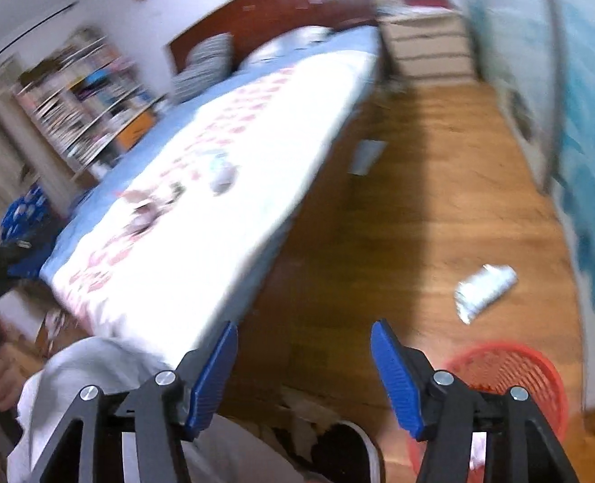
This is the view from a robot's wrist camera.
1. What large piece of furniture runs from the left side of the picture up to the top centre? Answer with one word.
Bed
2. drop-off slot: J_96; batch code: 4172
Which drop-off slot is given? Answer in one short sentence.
The drop-off slot is J_96.
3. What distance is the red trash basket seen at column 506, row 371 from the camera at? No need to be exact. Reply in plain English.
Approximately 0.36 m.
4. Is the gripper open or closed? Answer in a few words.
It is open.
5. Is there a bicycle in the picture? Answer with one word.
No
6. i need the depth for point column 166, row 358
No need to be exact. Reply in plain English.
Somewhere near 0.27 m.
